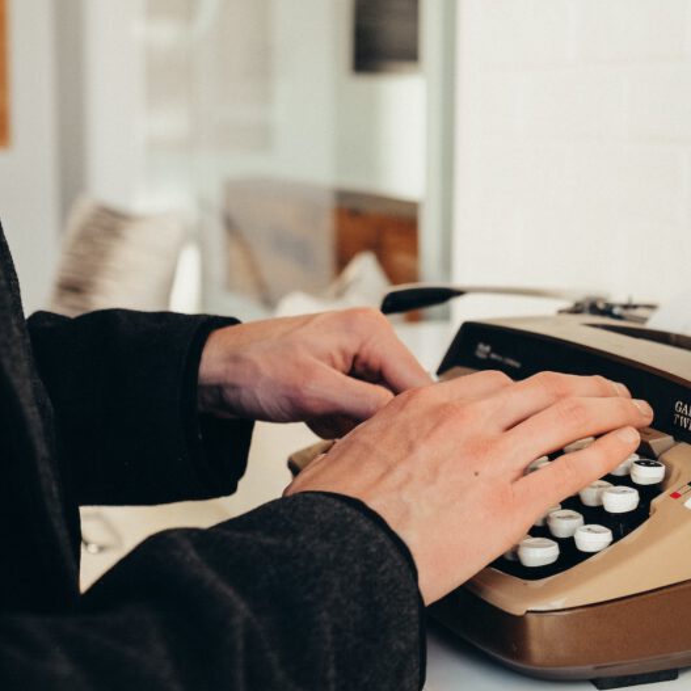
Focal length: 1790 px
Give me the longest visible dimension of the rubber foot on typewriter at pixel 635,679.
3.9 centimetres.
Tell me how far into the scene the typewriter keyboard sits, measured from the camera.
87.2 centimetres.
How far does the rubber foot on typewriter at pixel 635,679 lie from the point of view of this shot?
81.3 centimetres.
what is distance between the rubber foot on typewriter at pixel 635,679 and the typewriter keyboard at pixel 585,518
9.2 centimetres.
